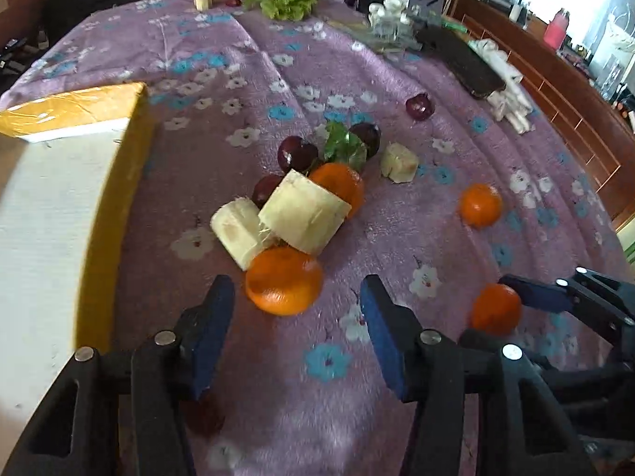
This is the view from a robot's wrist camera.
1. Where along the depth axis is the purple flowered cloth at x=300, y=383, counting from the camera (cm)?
12.6
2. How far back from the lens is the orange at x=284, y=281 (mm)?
127
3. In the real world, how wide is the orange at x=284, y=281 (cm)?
3.6
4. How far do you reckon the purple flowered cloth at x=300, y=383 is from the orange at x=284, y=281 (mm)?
56
